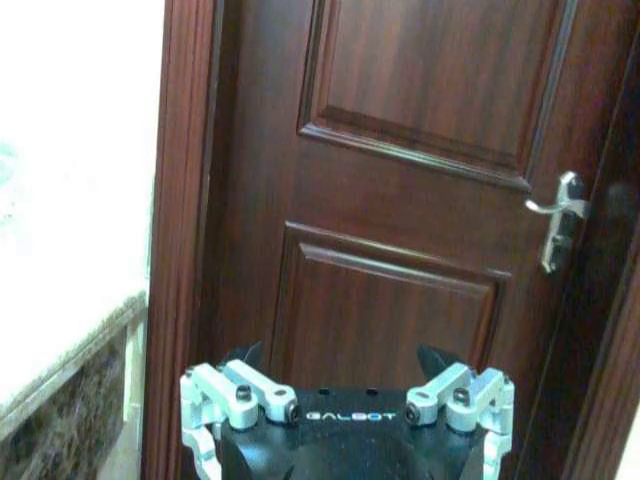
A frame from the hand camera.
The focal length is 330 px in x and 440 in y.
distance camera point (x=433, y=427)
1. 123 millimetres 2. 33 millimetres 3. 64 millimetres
1. 123 millimetres
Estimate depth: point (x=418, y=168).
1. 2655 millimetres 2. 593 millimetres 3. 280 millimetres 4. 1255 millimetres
2. 593 millimetres
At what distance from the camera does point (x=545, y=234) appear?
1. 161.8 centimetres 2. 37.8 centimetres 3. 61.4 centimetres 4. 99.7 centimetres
3. 61.4 centimetres
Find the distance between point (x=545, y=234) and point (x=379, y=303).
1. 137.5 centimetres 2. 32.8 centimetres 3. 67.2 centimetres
2. 32.8 centimetres
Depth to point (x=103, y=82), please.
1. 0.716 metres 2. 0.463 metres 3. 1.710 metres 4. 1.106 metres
2. 0.463 metres
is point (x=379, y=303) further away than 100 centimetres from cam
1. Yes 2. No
2. No
